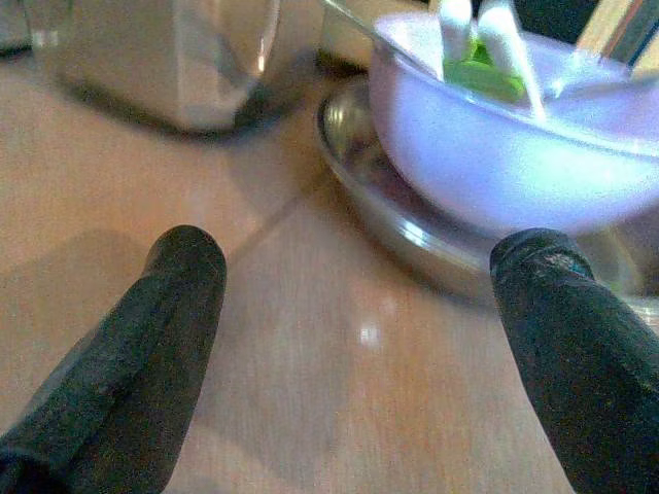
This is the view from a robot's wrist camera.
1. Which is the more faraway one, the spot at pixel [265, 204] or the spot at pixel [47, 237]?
spot at pixel [265, 204]
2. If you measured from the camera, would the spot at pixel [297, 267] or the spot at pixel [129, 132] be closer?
spot at pixel [297, 267]
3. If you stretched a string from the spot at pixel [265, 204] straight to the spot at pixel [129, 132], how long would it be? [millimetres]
86
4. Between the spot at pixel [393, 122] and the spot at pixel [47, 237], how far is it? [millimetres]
133
